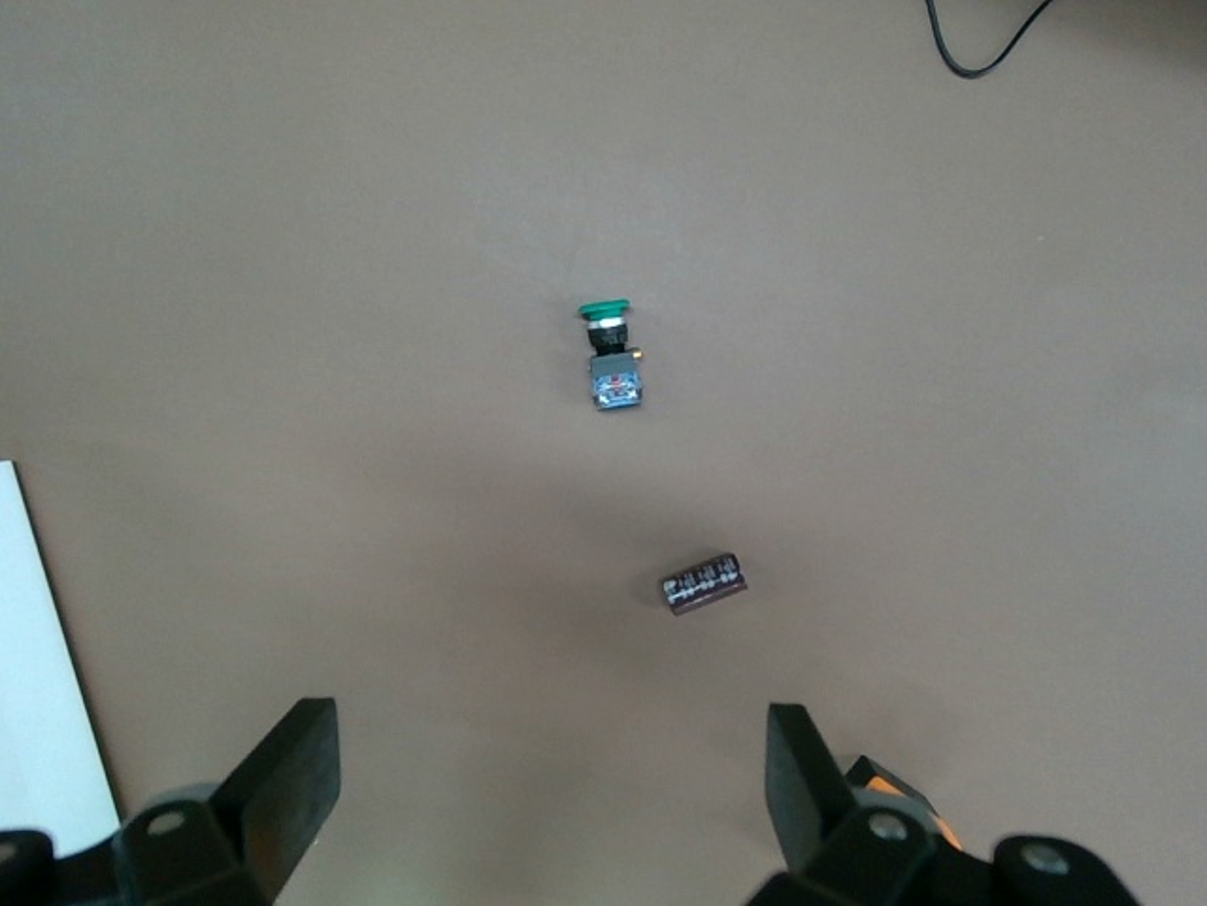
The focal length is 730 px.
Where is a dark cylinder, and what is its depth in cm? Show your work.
Pixel: (706, 584)
Edge pixels: (663, 600), (740, 568)
Apparent size = √((740 - 663)² + (600 - 568)²) = 83 px
Actual size ≈ 6.3 cm
Distance from the camera = focal length × actual size / apparent size = 730 × 6.3 / 83 = 55.4 cm
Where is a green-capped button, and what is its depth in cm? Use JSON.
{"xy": [608, 361], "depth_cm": 53.9}
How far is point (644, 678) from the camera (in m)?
0.597
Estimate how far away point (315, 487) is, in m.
0.579
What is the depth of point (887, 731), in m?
0.601
